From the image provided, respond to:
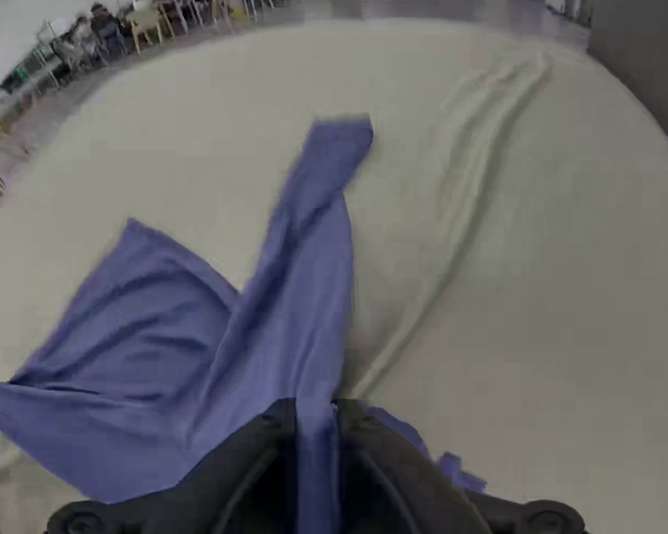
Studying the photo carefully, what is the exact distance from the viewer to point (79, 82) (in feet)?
13.53

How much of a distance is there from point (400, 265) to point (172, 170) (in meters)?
0.38

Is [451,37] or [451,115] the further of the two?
[451,37]

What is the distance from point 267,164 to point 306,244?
158 mm

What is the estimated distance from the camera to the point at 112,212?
0.40 m

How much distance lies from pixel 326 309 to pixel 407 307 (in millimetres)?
72

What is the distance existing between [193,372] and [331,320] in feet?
0.41

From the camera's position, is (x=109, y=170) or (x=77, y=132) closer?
(x=109, y=170)

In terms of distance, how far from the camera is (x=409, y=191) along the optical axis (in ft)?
1.10

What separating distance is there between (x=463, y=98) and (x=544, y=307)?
0.37 m

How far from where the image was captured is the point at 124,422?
20.7cm

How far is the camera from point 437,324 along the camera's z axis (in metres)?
0.26

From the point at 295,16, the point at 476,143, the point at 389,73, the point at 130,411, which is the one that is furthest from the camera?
the point at 295,16

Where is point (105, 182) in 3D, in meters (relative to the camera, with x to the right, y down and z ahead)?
(-0.430, -0.167, 0.461)

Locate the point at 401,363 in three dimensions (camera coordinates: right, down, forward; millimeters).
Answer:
(56, 79, 242)

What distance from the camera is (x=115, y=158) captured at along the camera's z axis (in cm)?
50.6

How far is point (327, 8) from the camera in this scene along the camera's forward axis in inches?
120.64

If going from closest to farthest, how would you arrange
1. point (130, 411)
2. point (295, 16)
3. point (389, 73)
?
point (130, 411)
point (389, 73)
point (295, 16)

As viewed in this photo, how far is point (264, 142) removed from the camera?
16.71 inches

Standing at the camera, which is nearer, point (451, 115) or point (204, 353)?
point (204, 353)

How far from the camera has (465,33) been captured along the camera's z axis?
0.65m

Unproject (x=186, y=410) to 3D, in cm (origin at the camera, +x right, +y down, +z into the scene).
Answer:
(-12.0, 11.8, 21.4)

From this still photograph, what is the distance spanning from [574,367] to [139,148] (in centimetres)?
74.3
